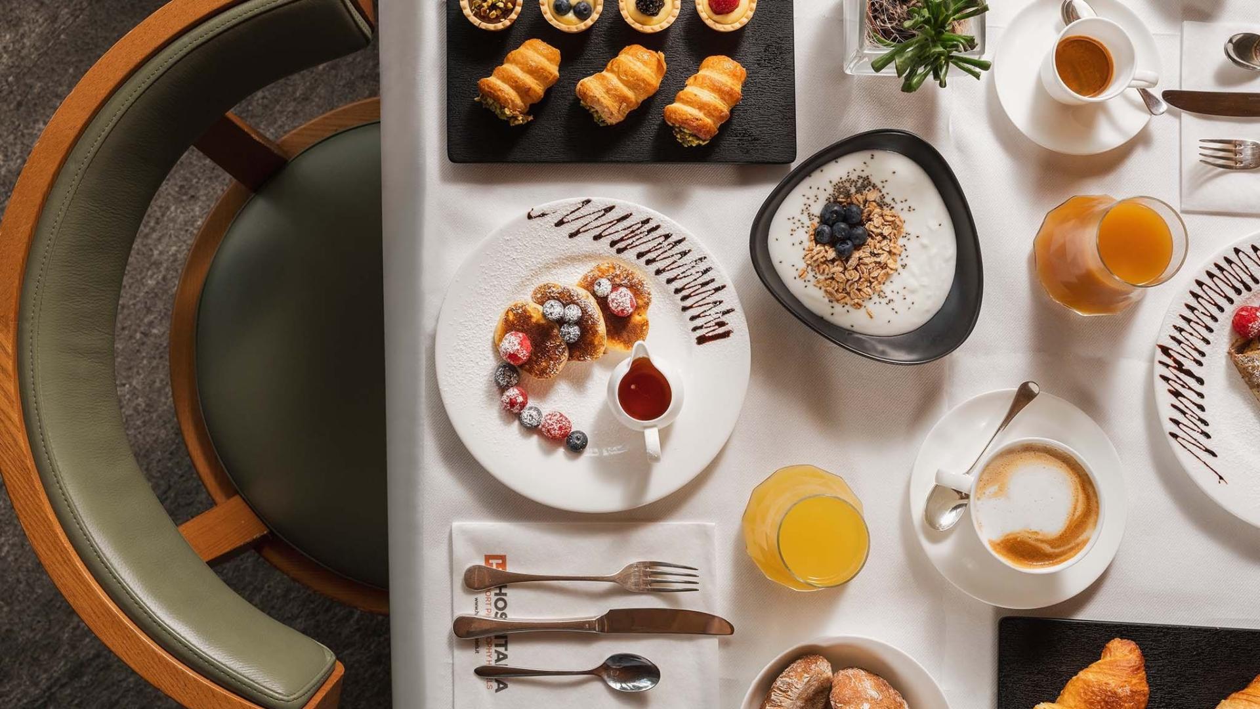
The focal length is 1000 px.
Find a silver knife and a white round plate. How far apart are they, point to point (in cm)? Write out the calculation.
Silver knife: pixel (601, 623), depth ≈ 79.8 cm
White round plate: pixel (581, 387), depth ≈ 82.0 cm
Offset in the image plane ≈ 18.8 cm
Depth offset = 82.0 − 79.8 = 2.2 cm
Straight-line distance = √(offset in the image plane² + depth offset²) = √(18.8² + 2.2²) = 18.9 cm
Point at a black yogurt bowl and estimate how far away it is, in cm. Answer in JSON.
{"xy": [964, 268], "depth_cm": 81.4}
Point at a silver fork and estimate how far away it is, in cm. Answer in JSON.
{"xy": [625, 577], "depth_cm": 80.7}
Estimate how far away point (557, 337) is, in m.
0.80
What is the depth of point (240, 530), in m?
0.94
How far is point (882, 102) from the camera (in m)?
0.84
